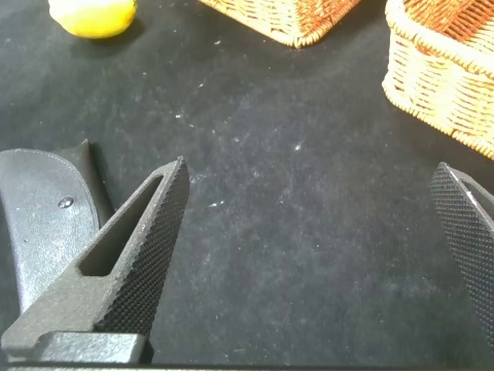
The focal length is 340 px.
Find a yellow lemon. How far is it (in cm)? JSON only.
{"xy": [92, 19], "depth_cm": 34.5}
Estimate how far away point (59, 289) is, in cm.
7.5
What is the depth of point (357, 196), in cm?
22.4
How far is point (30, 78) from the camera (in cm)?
38.0
